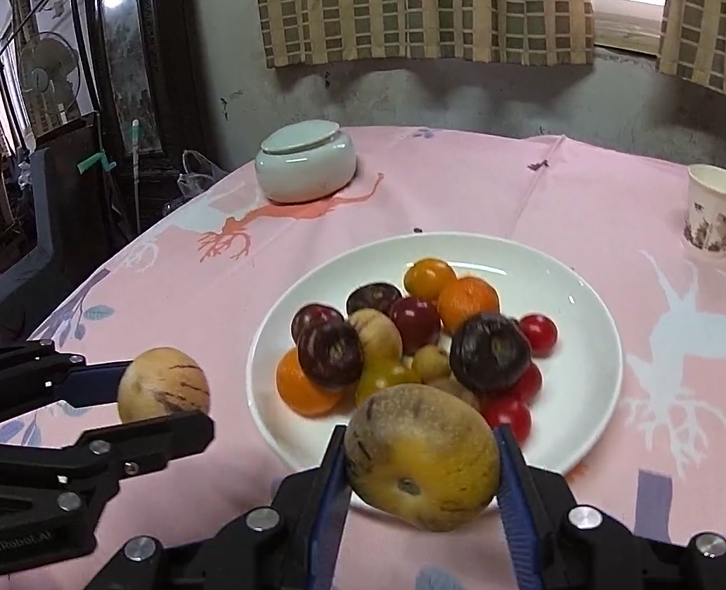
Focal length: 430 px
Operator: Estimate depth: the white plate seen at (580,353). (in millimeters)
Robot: 273
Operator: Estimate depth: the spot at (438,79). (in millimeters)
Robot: 1053
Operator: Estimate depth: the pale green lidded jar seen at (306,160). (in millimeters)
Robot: 527
